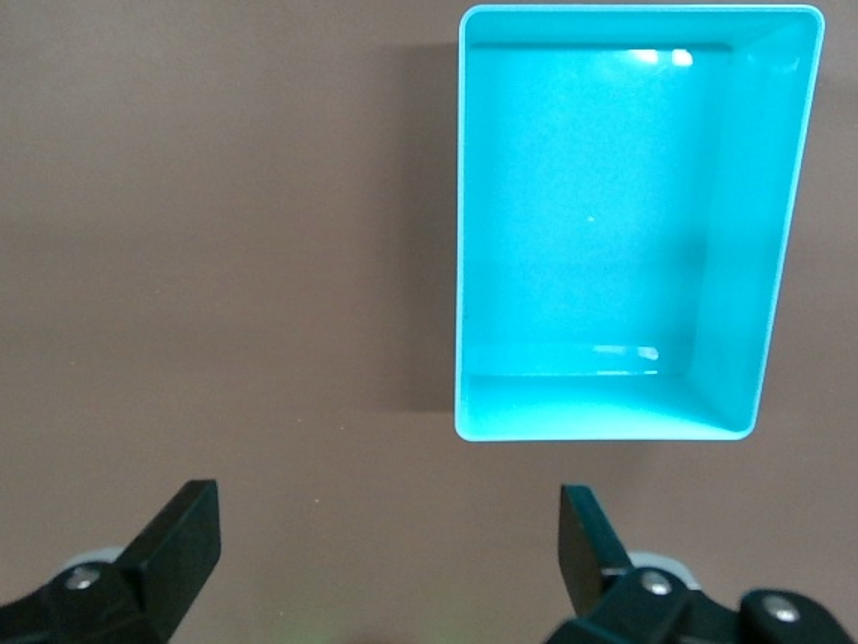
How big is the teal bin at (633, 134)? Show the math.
Physical span: about 32.1 cm
Edges: (636, 439), (641, 7)
Span in the image = sqrt((641 - 636)^2 + (439 - 7)^2) = 432 px
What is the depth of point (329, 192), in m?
0.512
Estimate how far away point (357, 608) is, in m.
0.643
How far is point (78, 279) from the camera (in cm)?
53.5
